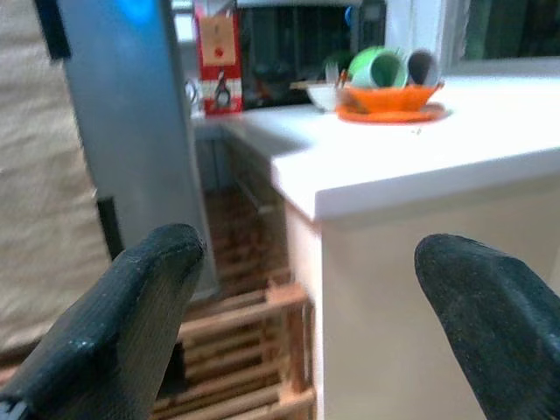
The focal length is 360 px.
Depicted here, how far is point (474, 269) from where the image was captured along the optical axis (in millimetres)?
77

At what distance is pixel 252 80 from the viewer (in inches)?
38.00

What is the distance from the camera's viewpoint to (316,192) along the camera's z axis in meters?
0.362

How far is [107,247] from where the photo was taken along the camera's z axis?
346 millimetres

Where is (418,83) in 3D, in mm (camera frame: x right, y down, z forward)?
(295, -274, 771)

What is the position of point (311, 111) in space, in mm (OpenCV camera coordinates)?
(70, -236, 853)

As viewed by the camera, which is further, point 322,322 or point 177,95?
point 322,322

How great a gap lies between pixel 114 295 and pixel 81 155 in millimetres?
291

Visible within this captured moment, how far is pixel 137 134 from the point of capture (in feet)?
1.062

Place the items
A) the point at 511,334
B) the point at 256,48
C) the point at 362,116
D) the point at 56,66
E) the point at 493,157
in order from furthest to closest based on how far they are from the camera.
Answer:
the point at 256,48 > the point at 362,116 > the point at 493,157 > the point at 56,66 > the point at 511,334

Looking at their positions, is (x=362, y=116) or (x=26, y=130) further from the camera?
(x=362, y=116)

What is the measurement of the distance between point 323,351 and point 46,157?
1.230 ft

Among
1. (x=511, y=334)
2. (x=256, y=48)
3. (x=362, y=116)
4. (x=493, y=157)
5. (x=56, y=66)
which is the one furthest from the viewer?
(x=256, y=48)

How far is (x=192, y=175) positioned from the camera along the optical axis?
362 millimetres

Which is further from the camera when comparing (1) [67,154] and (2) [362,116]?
(2) [362,116]

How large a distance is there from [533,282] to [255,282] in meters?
0.447

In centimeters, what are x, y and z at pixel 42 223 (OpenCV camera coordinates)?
(-21.1, 1.1, 31.7)

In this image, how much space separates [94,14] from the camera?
0.282 m

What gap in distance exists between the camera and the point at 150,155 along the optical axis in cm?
33.5

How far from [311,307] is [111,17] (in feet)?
1.218

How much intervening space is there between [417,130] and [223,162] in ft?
1.440

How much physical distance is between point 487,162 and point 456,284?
395mm

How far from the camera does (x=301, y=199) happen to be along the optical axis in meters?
0.390
